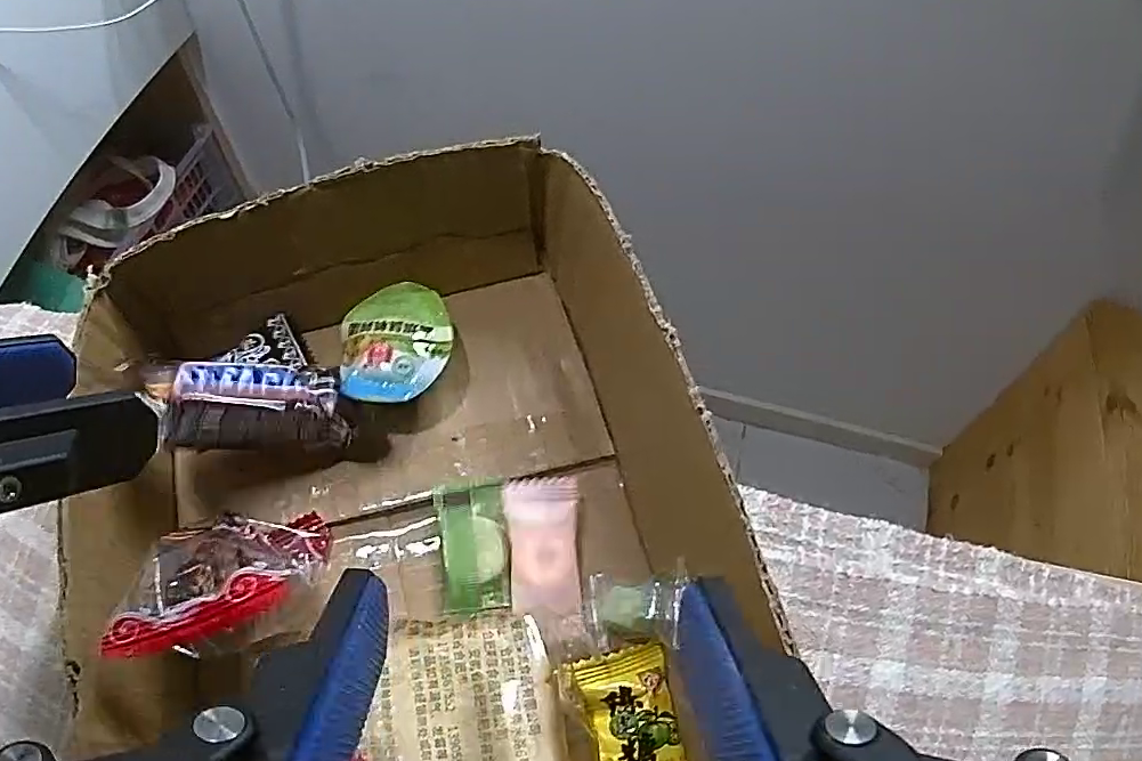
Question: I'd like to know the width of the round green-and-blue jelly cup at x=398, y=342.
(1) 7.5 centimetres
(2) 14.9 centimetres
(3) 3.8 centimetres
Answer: 3

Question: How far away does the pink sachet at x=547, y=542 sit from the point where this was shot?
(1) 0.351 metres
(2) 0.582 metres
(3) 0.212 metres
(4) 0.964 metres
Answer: 3

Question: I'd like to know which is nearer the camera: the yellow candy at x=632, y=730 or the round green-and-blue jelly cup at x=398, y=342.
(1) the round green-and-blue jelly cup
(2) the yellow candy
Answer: 2

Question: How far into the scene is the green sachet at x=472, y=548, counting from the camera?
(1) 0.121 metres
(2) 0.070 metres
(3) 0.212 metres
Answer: 3

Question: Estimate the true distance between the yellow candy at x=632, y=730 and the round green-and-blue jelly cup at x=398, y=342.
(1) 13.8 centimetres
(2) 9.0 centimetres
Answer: 1

